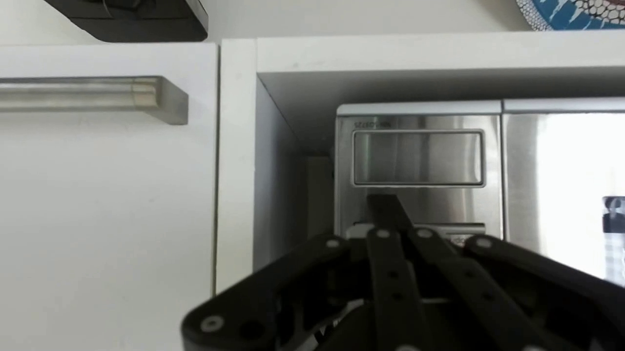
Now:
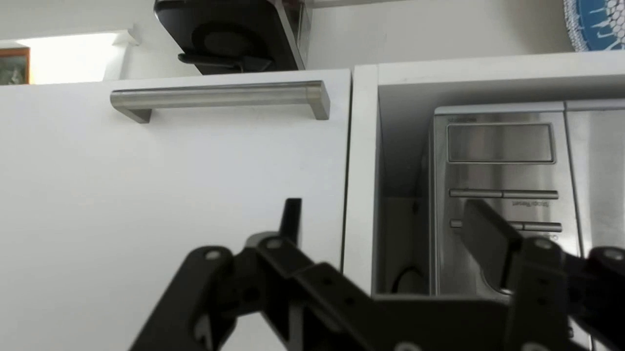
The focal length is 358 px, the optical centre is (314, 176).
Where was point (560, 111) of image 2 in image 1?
[496, 114]
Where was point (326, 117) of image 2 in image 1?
[183, 121]
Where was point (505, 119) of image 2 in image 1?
[426, 124]
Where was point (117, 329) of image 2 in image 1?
out of view
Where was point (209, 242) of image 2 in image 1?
[23, 311]
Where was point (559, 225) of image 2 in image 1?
hidden
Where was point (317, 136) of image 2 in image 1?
[171, 151]
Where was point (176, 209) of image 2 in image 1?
out of view
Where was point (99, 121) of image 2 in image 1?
out of view
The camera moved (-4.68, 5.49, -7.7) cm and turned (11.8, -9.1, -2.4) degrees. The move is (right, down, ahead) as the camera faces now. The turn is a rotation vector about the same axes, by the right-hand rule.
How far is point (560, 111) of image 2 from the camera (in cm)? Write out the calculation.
In image 1: (496, 114)
Lens distortion: small
Without the rotation = (496, 114) rotated by (-11.8, 9.1, 2.4) degrees = (573, 196)
Parallax in y = 196 - 111 = 85 px
Pixels from centre = 196 - 176 = 20 px
Depth = (focal length * move down - pixels from centre * move ahead) / parallax = (358 * 5.49 - 20 * (-7.7)) / 85 = (1965.42 - (-154)) / 85 = 2119.42 / 85 = 24.9 cm
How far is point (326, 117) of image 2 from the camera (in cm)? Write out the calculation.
In image 1: (183, 121)
Lens distortion: small
Without the rotation = (183, 121) rotated by (-11.8, 9.1, 2.4) degrees = (246, 192)
Parallax in x = 246 - 326 = -80 px
Pixels from centre = 246 - 314 = -68 px
Depth = (focal length * move right - pixels from centre * move ahead) / parallax = (358 * (-4.68) - (-68) * (-7.7)) / (-80) = (-1675.44 - 523.6) / (-80) = -2199.04 / (-80) = 27.5 cm
